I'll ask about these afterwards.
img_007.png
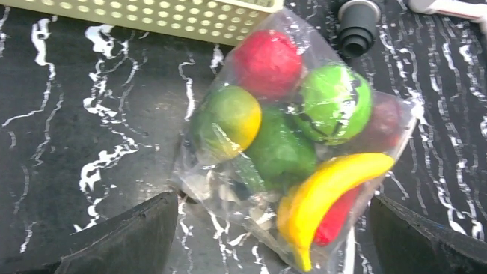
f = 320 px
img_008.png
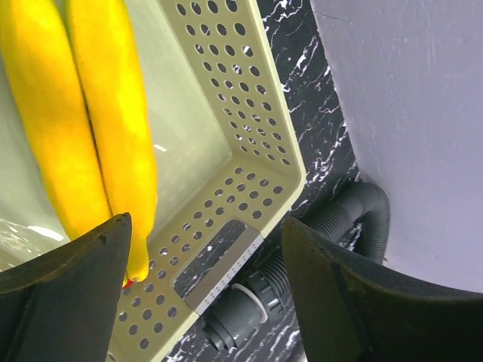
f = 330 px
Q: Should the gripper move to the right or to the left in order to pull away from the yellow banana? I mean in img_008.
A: Right
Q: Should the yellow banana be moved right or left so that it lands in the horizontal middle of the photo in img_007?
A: Left
